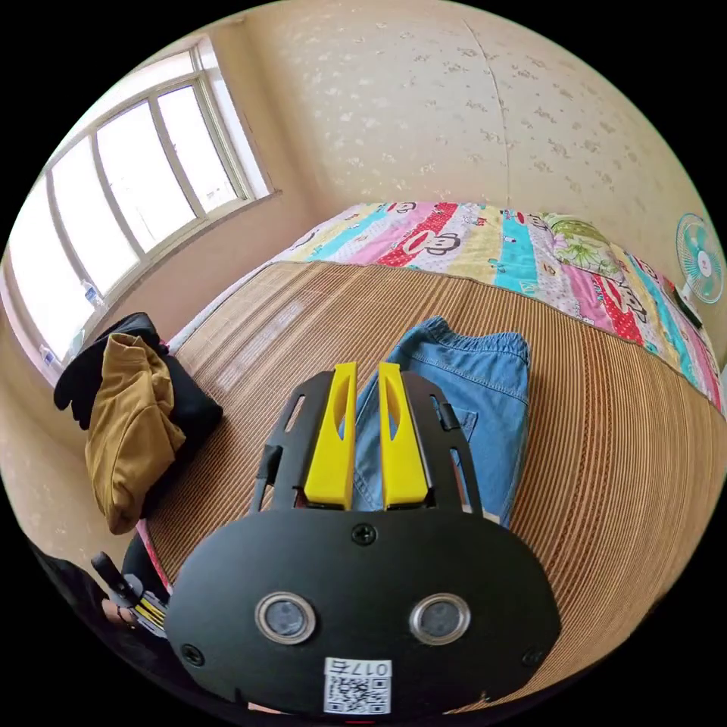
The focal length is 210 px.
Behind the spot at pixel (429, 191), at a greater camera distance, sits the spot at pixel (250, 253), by 228 mm.
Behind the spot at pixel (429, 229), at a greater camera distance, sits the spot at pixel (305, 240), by 196 mm.
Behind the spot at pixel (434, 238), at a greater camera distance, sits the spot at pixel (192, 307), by 325 mm.
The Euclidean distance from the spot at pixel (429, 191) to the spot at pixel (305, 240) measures 653 mm.
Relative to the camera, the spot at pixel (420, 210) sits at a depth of 762 mm.
